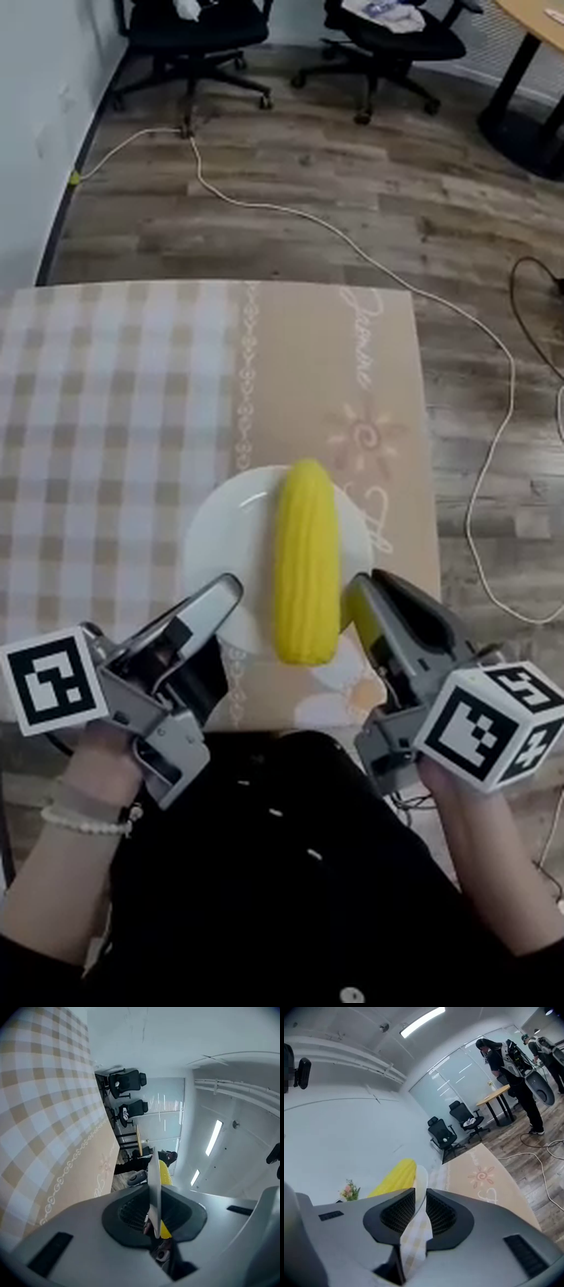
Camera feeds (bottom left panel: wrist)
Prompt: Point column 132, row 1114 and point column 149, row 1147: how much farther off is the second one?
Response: 98cm.

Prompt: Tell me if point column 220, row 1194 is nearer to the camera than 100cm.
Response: No.

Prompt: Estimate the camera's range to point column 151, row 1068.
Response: 165cm.

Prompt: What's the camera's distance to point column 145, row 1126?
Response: 283cm.

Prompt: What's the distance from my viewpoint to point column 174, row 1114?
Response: 258cm.

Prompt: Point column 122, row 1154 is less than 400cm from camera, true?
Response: Yes.

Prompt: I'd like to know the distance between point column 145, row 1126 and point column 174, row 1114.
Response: 108cm.

